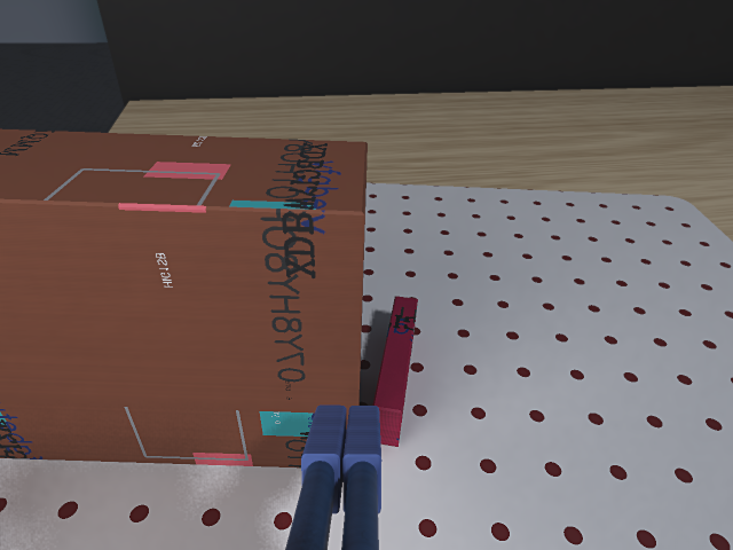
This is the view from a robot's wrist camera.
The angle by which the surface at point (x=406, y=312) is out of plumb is 90°.
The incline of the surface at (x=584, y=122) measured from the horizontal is 0°.
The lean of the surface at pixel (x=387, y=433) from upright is 0°.
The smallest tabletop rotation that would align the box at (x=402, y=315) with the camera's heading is 9°.
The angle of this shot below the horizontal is 36°.
